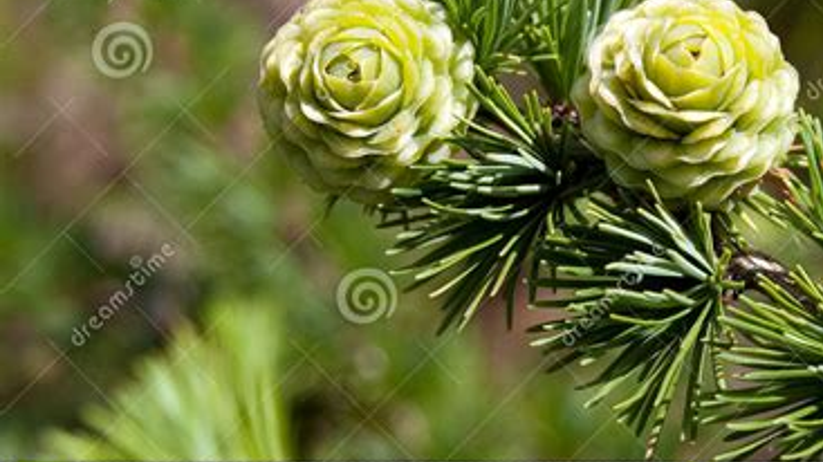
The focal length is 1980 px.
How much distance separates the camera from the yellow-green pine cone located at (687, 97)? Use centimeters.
The depth is 25.0 cm.
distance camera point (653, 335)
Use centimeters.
About 25.7 cm from the camera.
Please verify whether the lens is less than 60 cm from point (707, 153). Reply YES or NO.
YES
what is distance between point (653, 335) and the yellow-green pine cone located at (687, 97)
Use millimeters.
Just about 32 mm.
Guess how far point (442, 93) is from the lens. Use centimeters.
It's roughly 26.1 cm from the lens.
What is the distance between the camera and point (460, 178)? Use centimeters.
Close to 25.9 cm.
